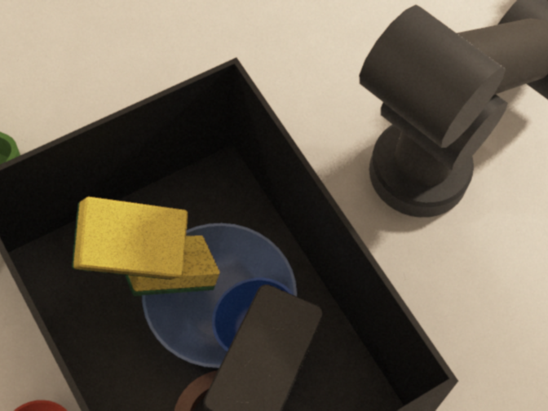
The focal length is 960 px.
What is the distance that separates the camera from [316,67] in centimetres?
120.5

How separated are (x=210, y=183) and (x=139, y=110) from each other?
0.573 ft

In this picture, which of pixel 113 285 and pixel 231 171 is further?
pixel 231 171

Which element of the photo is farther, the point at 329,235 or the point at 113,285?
the point at 113,285

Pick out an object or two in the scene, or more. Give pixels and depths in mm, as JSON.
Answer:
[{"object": "sponge", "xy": [130, 239], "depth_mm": 921}, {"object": "phone", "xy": [265, 353], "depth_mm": 929}]

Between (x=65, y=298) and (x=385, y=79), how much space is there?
434 millimetres

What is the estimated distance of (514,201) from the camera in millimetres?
1133

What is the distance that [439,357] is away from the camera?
864 millimetres

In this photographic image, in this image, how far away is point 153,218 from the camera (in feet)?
3.064

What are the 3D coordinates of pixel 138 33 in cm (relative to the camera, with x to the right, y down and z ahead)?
(-17.1, -21.7, 121.4)

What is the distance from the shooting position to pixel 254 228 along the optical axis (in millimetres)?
1097

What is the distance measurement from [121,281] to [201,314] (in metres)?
0.096

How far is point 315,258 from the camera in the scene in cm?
105.8

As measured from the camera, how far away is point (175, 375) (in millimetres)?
1016

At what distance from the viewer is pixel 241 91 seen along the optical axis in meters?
1.019

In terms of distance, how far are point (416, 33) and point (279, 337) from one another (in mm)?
320

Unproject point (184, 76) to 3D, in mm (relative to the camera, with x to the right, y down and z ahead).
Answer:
(-110, -160, 1189)
